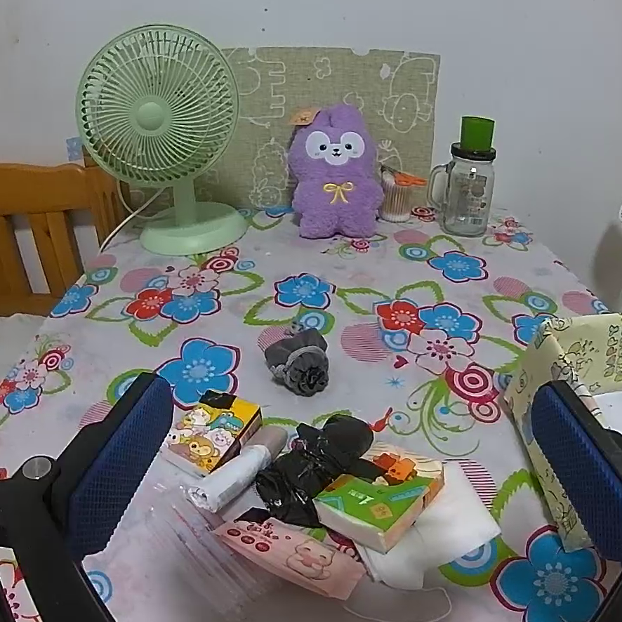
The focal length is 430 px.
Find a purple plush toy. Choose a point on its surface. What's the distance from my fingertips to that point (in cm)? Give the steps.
Where the fingertips would meet: pixel (349, 365), depth ≈ 13.1 cm
Purple plush toy: pixel (335, 174), depth ≈ 64.3 cm
Forward = object depth - fingertip depth = 64.3 - 13.1 = 51.2 cm
Right of the fingertips ≈ -2.1 cm
Down from the fingertips ≈ -15.3 cm
Distance = √(forward² + right² + down²) = √(51.2² + (-2.1)² + (-15.3)²) = 53.5 cm
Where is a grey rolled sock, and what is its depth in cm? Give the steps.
Location: (300, 362)
Edges: (287, 335), (315, 394)
Apparent size = √((315 - 287)² + (394 - 335)²) = 65 px
Real size ≈ 5.9 cm
Distance = focal length · real size / apparent size = 430 · 5.9 / 65 = 39.0 cm
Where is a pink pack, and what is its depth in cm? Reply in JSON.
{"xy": [290, 545], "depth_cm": 22.4}
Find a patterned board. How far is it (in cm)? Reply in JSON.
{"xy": [345, 92], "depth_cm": 70.6}
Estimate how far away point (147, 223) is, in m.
0.648
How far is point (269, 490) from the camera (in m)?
0.257
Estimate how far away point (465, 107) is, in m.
0.735
